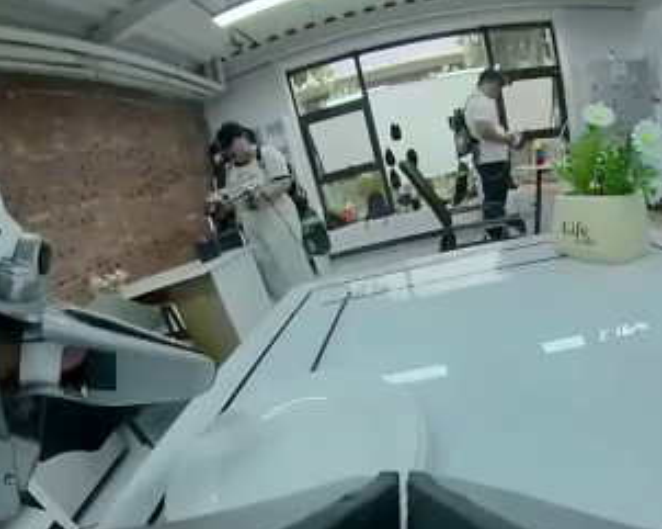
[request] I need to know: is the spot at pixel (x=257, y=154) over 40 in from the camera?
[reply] Yep
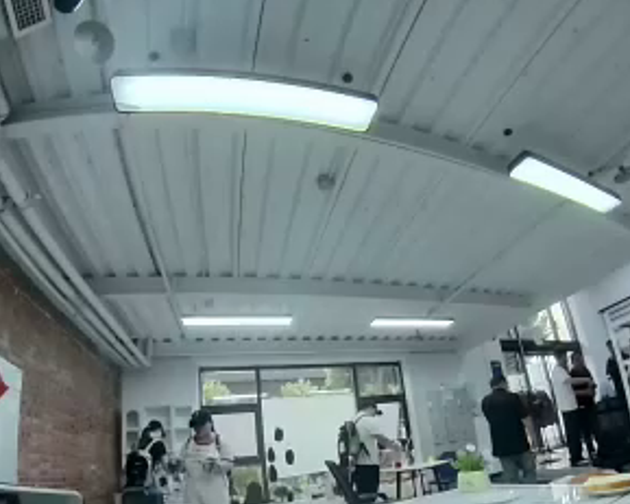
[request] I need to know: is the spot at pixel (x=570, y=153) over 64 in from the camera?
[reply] Yep
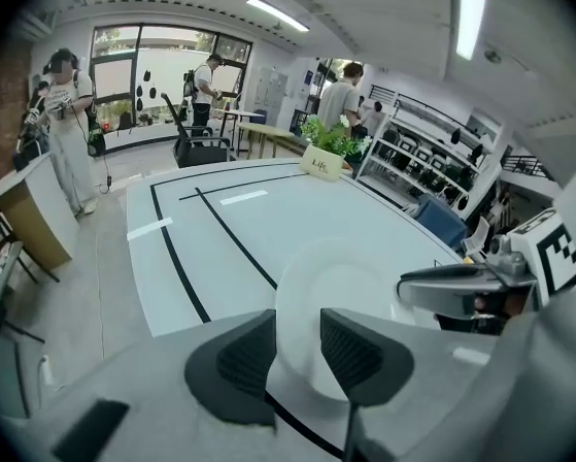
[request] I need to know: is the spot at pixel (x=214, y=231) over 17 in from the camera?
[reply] Nope
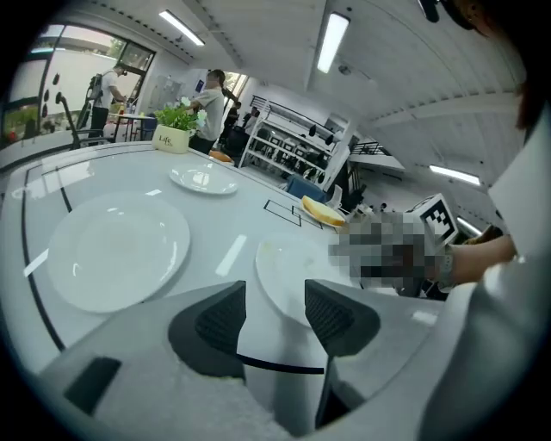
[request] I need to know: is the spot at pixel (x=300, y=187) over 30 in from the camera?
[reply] Yep
